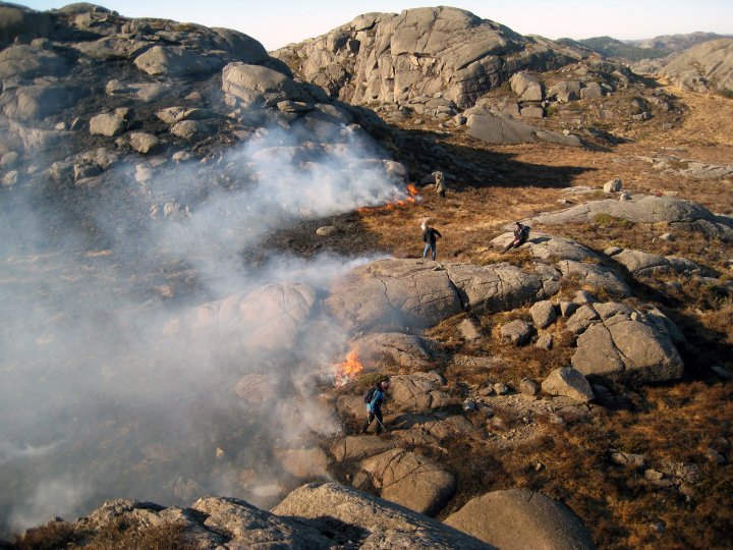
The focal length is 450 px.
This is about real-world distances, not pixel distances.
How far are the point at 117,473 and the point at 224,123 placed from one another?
2588 cm

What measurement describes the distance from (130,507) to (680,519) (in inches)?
417

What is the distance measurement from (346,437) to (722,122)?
63.5 metres

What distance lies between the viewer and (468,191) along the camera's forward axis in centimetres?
3250

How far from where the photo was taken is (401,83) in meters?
68.4

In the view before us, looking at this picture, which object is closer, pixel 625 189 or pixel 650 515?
pixel 650 515

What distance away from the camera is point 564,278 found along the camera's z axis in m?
17.4

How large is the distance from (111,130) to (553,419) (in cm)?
3113

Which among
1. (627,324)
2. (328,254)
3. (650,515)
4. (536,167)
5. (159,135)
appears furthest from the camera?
(536,167)

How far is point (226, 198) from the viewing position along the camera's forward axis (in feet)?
91.7

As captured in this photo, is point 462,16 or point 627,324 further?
point 462,16

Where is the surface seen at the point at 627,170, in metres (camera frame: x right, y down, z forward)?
(22.96, -9.17, 39.97)

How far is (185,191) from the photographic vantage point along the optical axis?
27.9m

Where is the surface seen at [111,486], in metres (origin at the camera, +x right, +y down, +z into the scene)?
(-6.50, 5.38, 11.58)

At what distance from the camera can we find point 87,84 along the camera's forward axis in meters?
32.8

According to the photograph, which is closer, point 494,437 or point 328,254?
point 494,437

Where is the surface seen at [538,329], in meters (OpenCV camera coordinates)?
(6.00, 1.90, 15.89)

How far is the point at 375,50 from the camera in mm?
71812

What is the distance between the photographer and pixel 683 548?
875 cm

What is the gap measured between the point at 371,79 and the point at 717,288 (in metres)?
63.4

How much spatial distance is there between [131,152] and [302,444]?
24979 mm

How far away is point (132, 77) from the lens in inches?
1344

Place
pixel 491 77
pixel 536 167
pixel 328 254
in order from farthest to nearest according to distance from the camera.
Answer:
1. pixel 491 77
2. pixel 536 167
3. pixel 328 254
